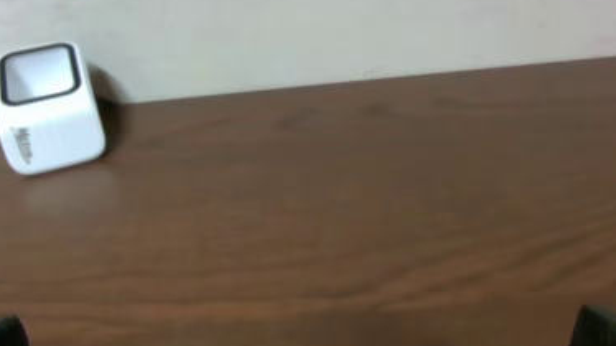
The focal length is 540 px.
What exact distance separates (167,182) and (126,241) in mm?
78

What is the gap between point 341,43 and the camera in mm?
580

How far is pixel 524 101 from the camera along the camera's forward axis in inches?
20.62

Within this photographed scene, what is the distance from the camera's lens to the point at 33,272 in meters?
0.366

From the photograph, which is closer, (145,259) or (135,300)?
(135,300)

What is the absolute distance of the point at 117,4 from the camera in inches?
21.48

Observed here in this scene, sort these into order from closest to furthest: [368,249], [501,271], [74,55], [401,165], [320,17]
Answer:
[501,271]
[368,249]
[401,165]
[74,55]
[320,17]

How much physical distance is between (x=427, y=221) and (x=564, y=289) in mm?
97

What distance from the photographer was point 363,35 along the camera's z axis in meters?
0.576

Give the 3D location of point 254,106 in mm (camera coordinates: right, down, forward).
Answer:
(-57, -71, 569)

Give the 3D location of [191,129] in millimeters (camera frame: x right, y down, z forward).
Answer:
(-117, -44, 536)

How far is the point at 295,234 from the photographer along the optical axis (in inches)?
14.93

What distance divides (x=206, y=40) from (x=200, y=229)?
0.258 m

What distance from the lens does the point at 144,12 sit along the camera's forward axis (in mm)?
551

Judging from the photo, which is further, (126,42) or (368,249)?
(126,42)

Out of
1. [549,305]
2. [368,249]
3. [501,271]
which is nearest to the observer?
[549,305]

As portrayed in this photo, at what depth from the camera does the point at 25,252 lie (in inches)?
15.23

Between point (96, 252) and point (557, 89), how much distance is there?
457mm

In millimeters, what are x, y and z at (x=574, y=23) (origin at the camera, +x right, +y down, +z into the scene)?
(288, -162, 582)

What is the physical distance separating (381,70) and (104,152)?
0.307 metres

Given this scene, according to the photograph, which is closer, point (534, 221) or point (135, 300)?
point (135, 300)

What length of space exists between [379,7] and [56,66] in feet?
1.081

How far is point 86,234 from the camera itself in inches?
15.68
